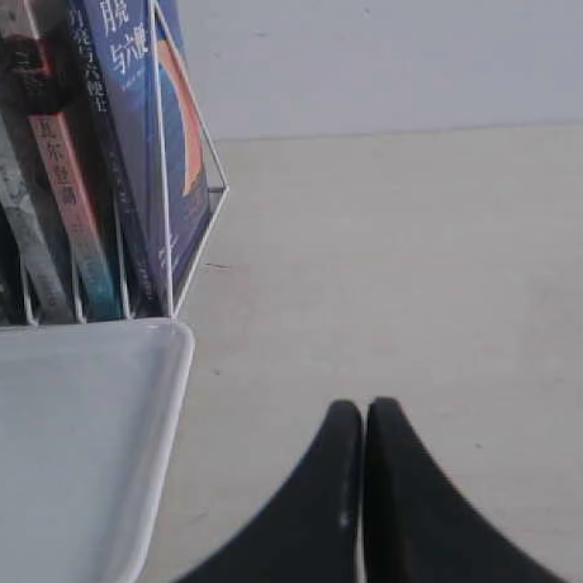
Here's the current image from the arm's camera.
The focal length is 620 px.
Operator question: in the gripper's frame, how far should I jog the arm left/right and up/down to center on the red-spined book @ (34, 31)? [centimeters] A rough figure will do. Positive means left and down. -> [16, -8]
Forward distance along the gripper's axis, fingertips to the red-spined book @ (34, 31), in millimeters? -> 241
